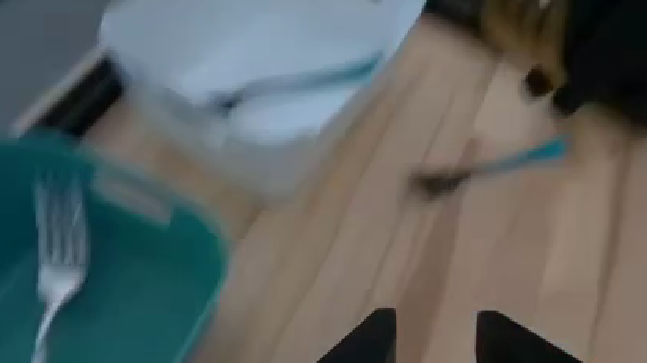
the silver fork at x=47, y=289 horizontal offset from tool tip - left by 20.7 cm
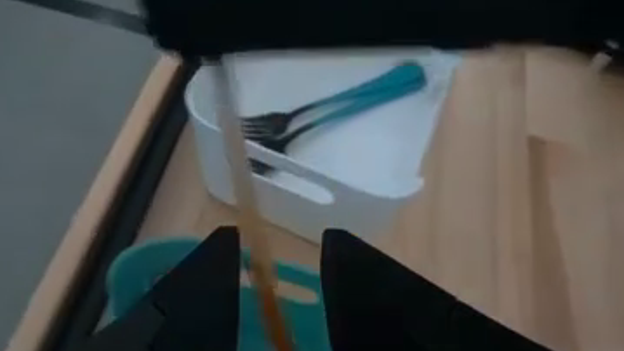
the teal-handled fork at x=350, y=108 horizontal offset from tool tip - right by 7.0 cm
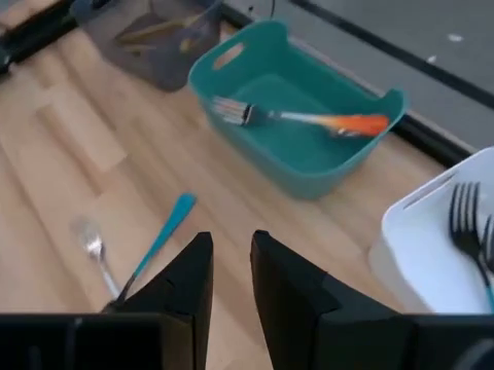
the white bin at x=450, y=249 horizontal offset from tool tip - right by 22.3 cm
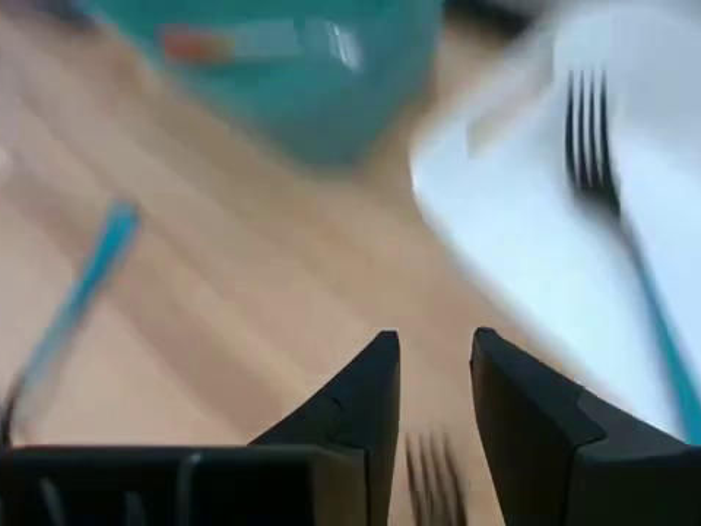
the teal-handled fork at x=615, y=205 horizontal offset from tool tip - right by 10.1 cm
